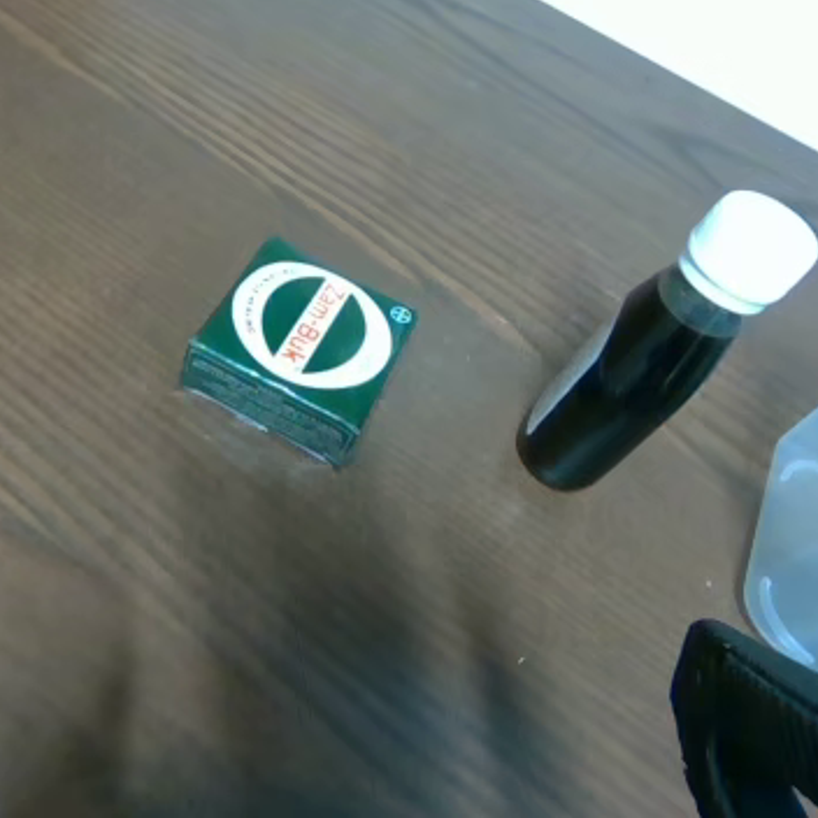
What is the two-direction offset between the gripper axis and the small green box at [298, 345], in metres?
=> 0.001 left / 0.021 down
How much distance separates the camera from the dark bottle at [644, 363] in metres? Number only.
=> 0.231
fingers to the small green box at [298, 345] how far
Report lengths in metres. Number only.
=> 0.164
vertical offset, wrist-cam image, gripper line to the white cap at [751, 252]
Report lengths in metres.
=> 0.020 up
